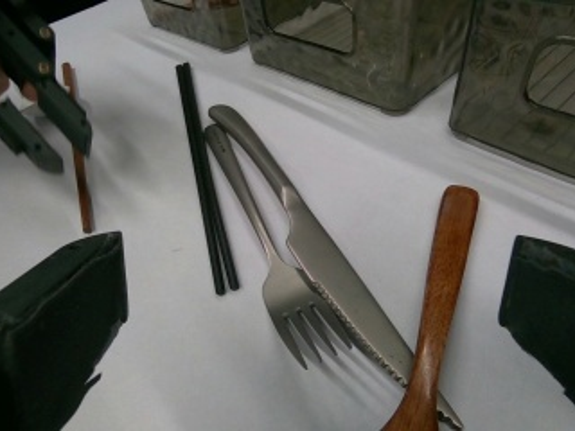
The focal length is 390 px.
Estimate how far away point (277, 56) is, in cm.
29.4
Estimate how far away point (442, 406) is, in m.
0.127
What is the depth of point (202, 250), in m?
0.199
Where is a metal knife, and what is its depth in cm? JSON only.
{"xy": [338, 282], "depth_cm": 16.7}
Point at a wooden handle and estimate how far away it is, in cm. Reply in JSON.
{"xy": [428, 363], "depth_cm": 13.4}
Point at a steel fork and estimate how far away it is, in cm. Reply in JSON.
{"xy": [295, 304], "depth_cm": 16.5}
